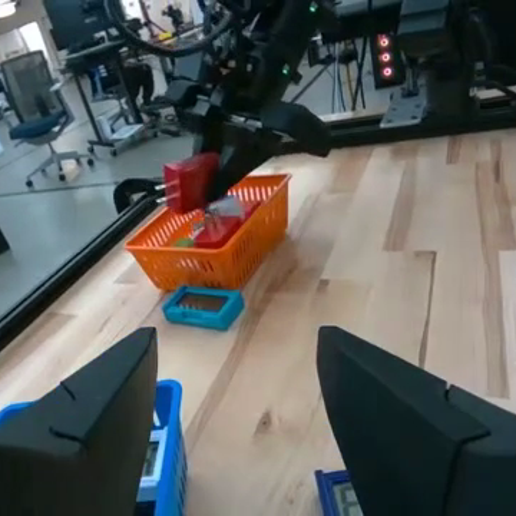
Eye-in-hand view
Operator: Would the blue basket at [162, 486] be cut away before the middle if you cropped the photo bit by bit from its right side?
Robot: no
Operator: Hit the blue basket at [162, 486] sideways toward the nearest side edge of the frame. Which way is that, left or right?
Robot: left
